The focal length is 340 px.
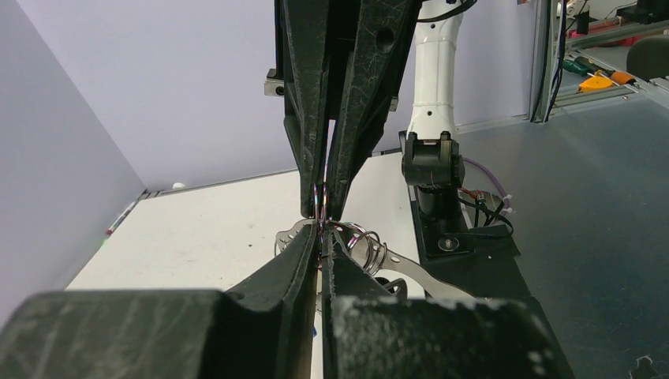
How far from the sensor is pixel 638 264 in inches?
16.52

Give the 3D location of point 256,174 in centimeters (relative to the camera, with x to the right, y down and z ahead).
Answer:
(-20.9, -5.3, 93.2)

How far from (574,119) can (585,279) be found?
43.1 centimetres

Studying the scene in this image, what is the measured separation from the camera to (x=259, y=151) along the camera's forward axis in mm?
892

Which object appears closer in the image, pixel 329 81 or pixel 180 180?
pixel 329 81

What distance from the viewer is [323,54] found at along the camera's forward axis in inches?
5.70

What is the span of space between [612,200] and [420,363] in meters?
0.64

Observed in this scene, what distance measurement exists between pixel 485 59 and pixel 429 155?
373 millimetres

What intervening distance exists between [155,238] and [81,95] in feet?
1.38

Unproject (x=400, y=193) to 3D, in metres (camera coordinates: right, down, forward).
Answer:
(0.131, 0.000, 0.662)

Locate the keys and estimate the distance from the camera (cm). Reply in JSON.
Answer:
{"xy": [321, 202], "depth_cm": 14.9}

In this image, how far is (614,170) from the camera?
0.56 m

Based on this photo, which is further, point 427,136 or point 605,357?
point 427,136

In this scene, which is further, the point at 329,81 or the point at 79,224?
the point at 79,224

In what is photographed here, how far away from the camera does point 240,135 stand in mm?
870

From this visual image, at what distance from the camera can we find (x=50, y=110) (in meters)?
0.76

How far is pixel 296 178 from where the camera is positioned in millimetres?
801

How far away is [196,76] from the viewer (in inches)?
31.13
